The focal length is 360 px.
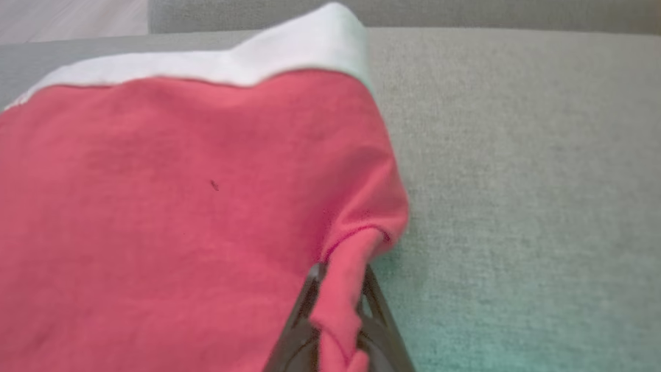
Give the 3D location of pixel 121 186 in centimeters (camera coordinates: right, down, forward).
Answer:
(-6.3, 0.0, 11.2)

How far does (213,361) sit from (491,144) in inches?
5.14

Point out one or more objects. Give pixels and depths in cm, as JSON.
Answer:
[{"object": "garment", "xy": [121, 244], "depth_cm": 10.2}]

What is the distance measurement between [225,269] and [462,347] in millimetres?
71

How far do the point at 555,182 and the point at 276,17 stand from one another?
34.5 cm

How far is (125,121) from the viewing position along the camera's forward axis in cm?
12.1

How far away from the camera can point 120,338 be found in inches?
3.43

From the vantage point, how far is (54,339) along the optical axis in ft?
0.283

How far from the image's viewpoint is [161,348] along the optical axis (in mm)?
86

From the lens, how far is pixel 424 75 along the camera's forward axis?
19.1cm

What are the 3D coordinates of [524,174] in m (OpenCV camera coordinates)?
(0.073, -0.004, 0.138)

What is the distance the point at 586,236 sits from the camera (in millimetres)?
118

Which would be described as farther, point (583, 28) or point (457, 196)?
point (583, 28)

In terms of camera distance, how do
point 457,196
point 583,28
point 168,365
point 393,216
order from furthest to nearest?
1. point 583,28
2. point 457,196
3. point 393,216
4. point 168,365

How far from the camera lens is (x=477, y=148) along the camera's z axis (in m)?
0.150

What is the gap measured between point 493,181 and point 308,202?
0.240 feet

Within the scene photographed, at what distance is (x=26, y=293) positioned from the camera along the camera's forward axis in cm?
9.1

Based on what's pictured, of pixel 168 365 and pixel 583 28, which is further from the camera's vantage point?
pixel 583 28
